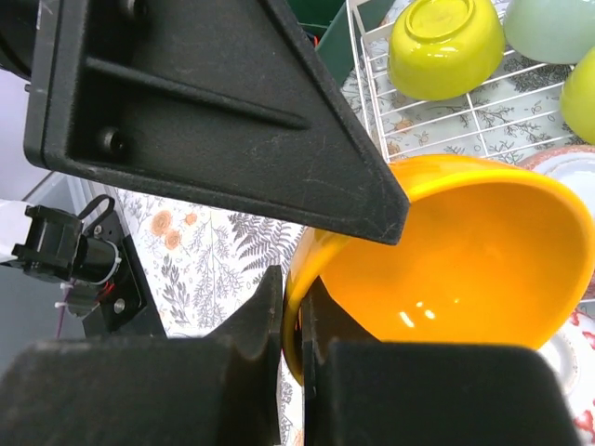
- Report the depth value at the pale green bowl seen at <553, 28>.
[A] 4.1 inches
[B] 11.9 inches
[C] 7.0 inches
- B
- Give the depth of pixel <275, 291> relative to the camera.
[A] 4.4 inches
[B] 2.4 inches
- A
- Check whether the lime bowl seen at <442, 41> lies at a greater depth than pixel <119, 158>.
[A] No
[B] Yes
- B
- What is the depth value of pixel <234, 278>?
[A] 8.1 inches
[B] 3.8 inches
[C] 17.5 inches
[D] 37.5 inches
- C
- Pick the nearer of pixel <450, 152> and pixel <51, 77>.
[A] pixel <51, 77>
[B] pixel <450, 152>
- A
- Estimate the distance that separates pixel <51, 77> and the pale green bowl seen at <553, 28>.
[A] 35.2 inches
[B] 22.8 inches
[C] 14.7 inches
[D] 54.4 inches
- C
